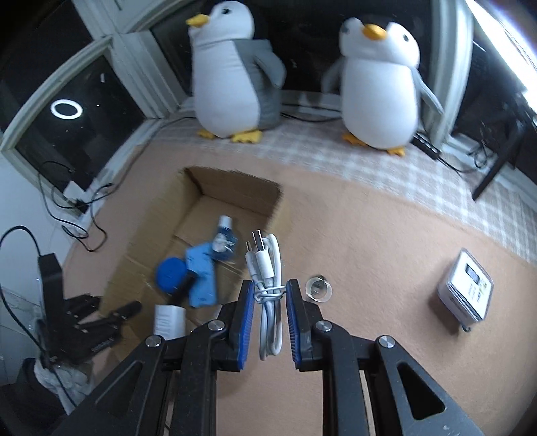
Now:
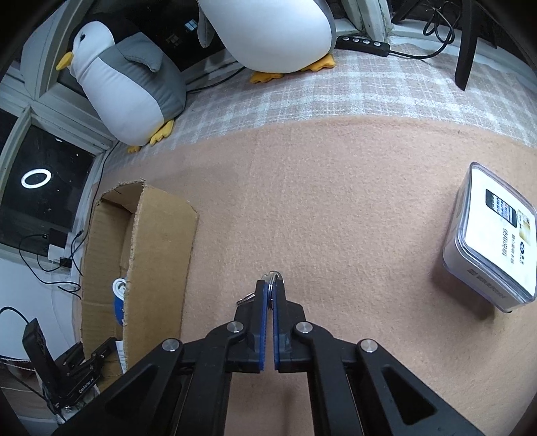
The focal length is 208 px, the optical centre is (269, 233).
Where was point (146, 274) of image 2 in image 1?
hidden
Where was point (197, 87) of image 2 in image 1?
[287, 113]
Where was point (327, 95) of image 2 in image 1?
[394, 177]
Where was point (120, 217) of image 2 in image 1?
[191, 192]
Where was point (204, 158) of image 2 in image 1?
[298, 182]
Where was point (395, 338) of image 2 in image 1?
[405, 332]
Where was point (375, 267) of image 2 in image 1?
[401, 289]
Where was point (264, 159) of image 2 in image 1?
[348, 205]
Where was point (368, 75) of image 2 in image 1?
[421, 172]
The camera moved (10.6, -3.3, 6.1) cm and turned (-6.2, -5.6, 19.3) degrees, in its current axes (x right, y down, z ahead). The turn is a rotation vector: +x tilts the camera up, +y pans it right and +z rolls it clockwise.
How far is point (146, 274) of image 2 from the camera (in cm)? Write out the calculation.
Match in image 1: hidden, so can't triangulate
Depth ≈ 13.2 cm
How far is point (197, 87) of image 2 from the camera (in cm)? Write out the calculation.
Match in image 1: (287, 113)
Lens distortion: too large to triangulate
Depth ≈ 28.1 cm
